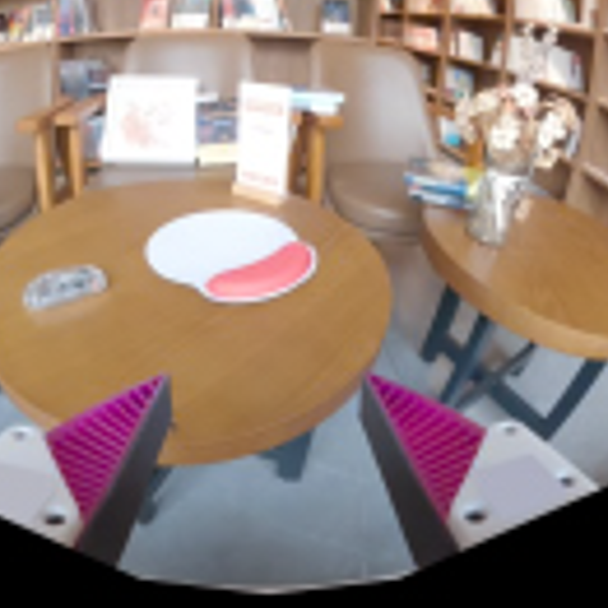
Straight-line distance, the round table at (169,359) to the round wooden tabletop at (248,350): 0.09 m.
The estimated depth of the spot at pixel (294,211) from the camera is 0.73 m.
From where the picture was taken, the spot at pixel (187,299) is about 0.50 m away.
The distance from the spot at pixel (53,150) to the spot at pixel (2,104) is 0.36 m.
The distance from the camera to the spot at pixel (53,150) comes out to 0.98 m.
The distance from the camera to the round wooden tabletop at (248,350) is 0.45 m.
The camera depth at the spot at pixel (420,368) is 1.22 m.
